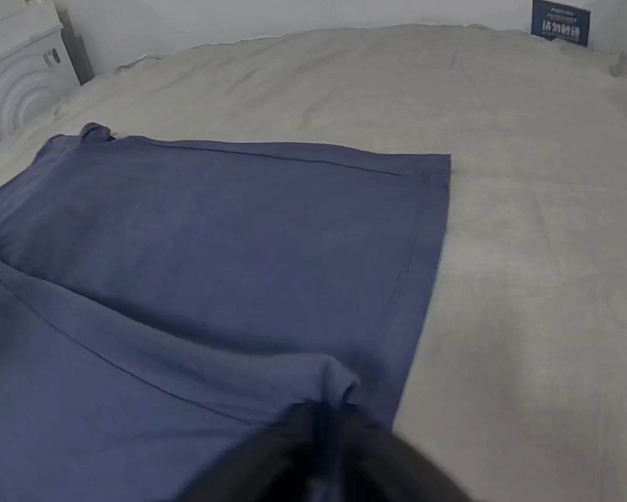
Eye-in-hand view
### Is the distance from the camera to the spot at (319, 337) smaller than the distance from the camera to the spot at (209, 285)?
yes

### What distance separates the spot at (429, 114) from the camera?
29.9 centimeters

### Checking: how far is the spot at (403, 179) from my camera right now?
23.0 centimeters

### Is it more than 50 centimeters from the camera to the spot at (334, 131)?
no

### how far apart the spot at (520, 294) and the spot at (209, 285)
17.4 centimeters

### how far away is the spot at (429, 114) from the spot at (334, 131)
9.7 centimeters

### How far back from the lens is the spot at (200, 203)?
24.7 centimeters

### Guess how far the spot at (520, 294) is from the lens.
15.4 centimeters

